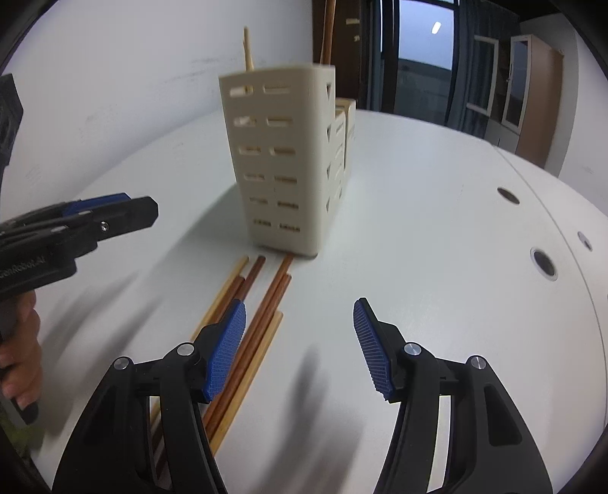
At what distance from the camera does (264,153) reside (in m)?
0.15

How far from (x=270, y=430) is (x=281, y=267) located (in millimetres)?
137

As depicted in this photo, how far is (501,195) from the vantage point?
0.995ft

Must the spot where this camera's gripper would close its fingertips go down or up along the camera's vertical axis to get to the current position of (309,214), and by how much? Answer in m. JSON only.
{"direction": "up", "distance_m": 0.065}

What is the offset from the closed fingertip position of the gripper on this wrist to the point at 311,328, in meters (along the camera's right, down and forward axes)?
(0.004, 0.021, 0.038)

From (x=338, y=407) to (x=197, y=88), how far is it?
1.12 metres

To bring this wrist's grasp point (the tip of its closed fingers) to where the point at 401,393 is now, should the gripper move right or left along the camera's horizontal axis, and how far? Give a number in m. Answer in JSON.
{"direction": "right", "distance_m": 0.031}

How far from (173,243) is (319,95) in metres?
0.22

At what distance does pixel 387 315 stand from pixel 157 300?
8.08 inches

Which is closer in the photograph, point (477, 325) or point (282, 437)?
point (282, 437)

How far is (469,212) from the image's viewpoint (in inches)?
10.42

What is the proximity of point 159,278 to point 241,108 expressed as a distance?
7.08 inches

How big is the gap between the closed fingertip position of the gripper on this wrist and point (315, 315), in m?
0.05

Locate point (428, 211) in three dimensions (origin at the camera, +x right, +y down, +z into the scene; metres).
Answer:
(0.158, -0.050, 0.265)

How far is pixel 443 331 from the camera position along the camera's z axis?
15.5 cm

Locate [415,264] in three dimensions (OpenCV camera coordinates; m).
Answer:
(0.106, 0.014, 0.206)

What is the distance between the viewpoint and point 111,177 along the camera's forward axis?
1.384 feet

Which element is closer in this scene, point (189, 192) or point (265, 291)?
point (265, 291)

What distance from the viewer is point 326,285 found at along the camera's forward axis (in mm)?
194

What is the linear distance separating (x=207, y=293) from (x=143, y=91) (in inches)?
32.75

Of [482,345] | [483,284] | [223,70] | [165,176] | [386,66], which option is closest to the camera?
[482,345]

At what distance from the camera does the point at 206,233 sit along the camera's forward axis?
249mm

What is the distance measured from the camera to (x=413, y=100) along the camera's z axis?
7.403 feet

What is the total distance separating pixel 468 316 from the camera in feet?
0.53

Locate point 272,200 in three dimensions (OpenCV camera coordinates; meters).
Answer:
(-0.026, -0.039, 0.179)

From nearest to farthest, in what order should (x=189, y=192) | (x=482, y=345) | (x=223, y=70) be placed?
(x=482, y=345) → (x=189, y=192) → (x=223, y=70)

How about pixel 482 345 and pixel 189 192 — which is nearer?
pixel 482 345
